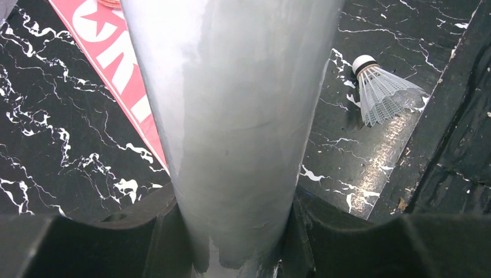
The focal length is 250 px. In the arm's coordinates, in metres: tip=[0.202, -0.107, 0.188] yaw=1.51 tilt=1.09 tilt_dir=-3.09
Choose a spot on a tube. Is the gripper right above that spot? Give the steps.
Tube: pixel (232, 54)
Where the gripper would land: (237, 171)
Error right in the picture ≈ 0.022 m
Error up in the picture ≈ 0.019 m
Picture right, in the arm's axes = (cos(yaw), sin(yaw)) = (cos(1.51), sin(1.51)) = (0.061, 0.998)
Picture up, in the arm's axes = (-sin(yaw), cos(yaw)) = (-0.998, 0.061)
Move = error right × picture right + error up × picture up = 0.022 × (0.061, 0.998) + 0.019 × (-0.998, 0.061) = (-0.018, 0.023) m
Goal = tip + move = (0.202, -0.107) + (-0.018, 0.023) = (0.184, -0.084) m
Distance to move = √((-0.018)² + 0.023²) = 0.029 m
Lined up (within 0.02 m)? 0.029 ≥ 0.02, so no
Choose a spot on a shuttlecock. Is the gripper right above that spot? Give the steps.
Shuttlecock: pixel (391, 95)
Where the gripper would land: (237, 171)
Error right in the picture ≈ 0.148 m
Error up in the picture ≈ 0.102 m
Picture right, in the arm's axes = (cos(yaw), sin(yaw)) = (cos(1.51), sin(1.51)) = (0.061, 0.998)
Picture up, in the arm's axes = (-sin(yaw), cos(yaw)) = (-0.998, 0.061)
Move = error right × picture right + error up × picture up = 0.148 × (0.061, 0.998) + 0.102 × (-0.998, 0.061) = (-0.093, 0.154) m
Goal = tip + move = (0.202, -0.107) + (-0.093, 0.154) = (0.109, 0.047) m
Distance to move = √((-0.093)² + 0.154²) = 0.180 m
Lined up (within 0.02 m)? 0.180 ≥ 0.02, so no
